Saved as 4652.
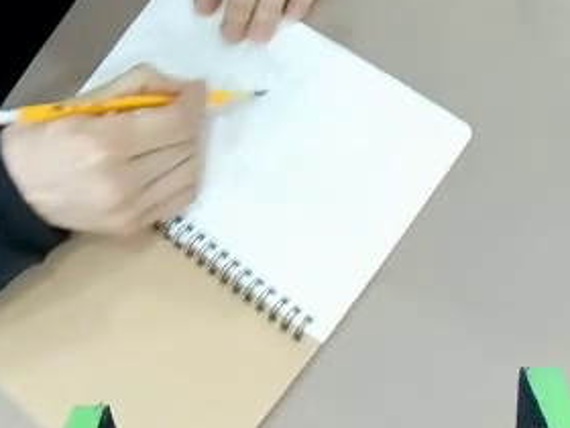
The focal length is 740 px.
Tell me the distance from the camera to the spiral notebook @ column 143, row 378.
It's 397 millimeters away.

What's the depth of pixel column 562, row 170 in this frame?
I'd estimate 376 millimeters.

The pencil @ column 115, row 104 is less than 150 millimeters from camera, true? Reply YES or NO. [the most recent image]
NO

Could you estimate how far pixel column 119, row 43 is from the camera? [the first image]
Estimated at 439 millimeters.

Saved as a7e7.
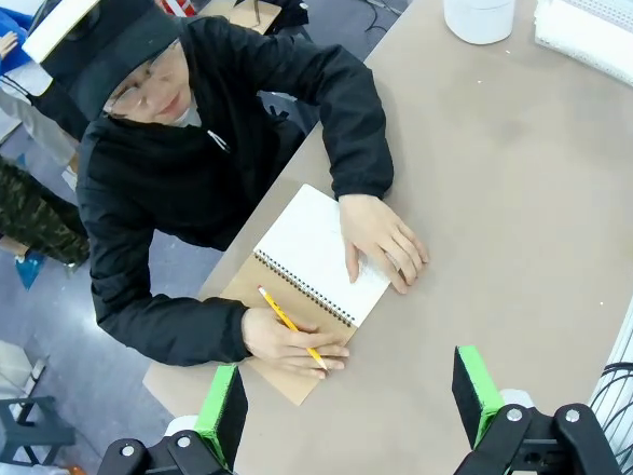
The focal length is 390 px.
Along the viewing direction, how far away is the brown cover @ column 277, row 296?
It's roughly 580 millimeters from the lens.

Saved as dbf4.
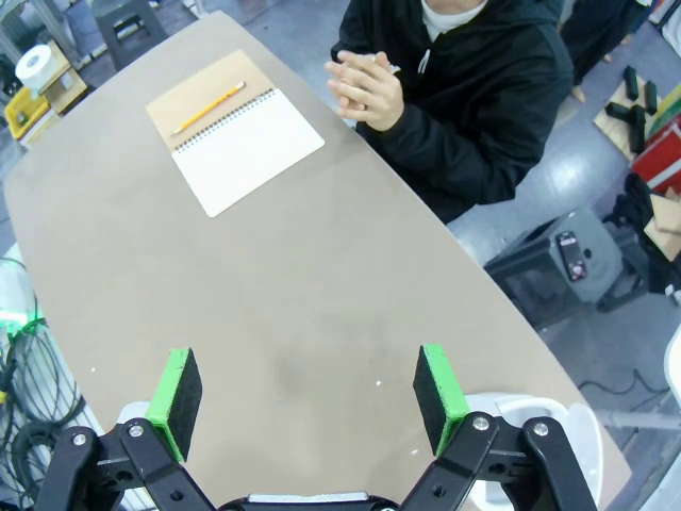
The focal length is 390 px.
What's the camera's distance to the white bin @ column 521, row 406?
360 millimeters.

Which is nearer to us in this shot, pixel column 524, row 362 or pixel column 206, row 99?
Pixel column 524, row 362, I think.

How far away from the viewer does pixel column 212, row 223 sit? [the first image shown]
Close to 405 millimeters.

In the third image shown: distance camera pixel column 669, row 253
It's 967 millimeters away.

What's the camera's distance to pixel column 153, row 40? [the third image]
1724 millimeters from the camera.

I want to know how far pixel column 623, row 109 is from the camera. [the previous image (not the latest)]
Depth: 523 millimeters.

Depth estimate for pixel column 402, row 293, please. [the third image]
Roughly 523 millimeters.

